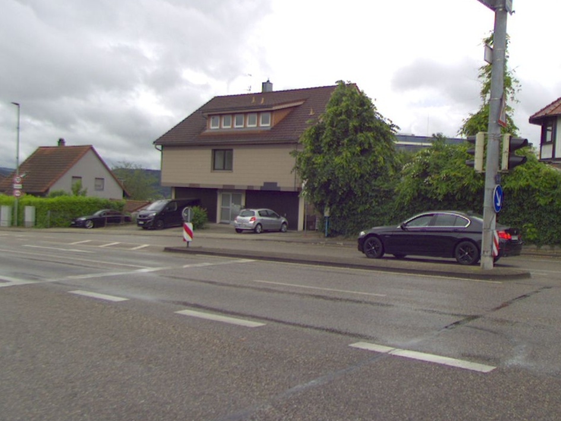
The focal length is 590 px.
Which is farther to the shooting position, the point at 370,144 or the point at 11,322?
the point at 370,144

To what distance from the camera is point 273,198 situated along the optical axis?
4021cm

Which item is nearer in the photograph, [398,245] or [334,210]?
[398,245]

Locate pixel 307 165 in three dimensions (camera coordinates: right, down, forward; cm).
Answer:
(136, -212, 2911)

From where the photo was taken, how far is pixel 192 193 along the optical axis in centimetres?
4561

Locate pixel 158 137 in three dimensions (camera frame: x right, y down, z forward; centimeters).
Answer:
(-944, -549, 4645)

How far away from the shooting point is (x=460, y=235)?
15878mm

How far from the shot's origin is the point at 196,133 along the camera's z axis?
1741 inches

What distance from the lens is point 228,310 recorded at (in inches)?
328

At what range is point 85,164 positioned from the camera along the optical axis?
5399 centimetres

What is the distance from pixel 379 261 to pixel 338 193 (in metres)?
15.0

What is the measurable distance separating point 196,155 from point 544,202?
26.6 meters

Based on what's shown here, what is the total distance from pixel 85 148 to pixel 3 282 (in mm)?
44669

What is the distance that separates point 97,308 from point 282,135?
30.1m

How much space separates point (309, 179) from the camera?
30885 mm

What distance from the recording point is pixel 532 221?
23832mm

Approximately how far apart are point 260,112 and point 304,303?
32.9 m

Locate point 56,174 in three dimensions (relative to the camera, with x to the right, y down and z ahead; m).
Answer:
(-19.51, -3.00, 52.53)

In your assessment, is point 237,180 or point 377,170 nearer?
point 377,170

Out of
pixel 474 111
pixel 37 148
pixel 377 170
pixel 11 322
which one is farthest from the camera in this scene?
pixel 37 148

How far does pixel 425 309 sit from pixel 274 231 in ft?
95.5

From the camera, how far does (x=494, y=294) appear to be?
31.7ft

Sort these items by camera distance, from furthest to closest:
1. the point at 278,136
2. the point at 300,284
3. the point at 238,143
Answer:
the point at 238,143, the point at 278,136, the point at 300,284
